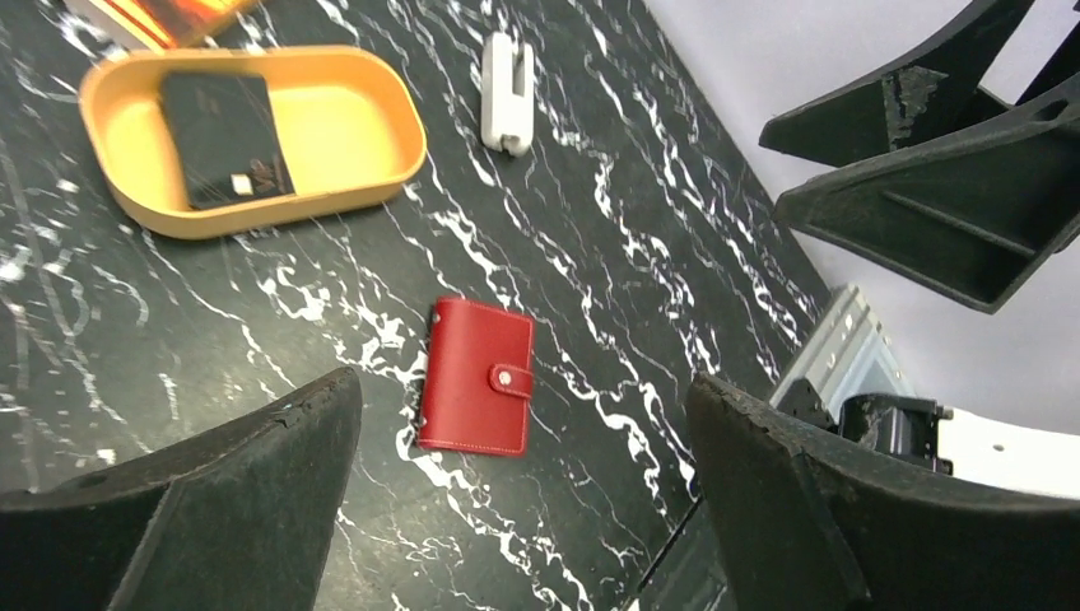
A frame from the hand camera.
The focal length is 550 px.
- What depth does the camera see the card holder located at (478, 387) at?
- 38.4 centimetres
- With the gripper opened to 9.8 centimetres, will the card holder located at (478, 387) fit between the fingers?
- Yep
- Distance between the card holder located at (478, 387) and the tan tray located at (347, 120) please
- 21.6 centimetres
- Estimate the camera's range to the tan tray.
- 39.9 centimetres
